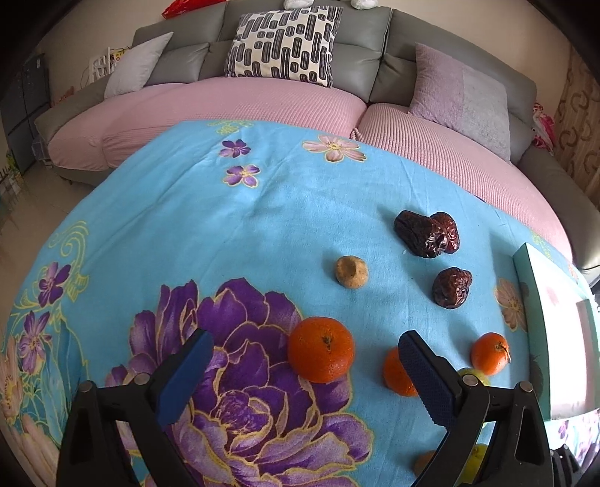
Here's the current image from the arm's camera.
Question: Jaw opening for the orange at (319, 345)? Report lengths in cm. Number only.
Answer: 3.6

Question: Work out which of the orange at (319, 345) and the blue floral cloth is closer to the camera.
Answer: orange

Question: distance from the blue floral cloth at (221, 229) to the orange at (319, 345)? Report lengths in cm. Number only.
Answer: 12.6

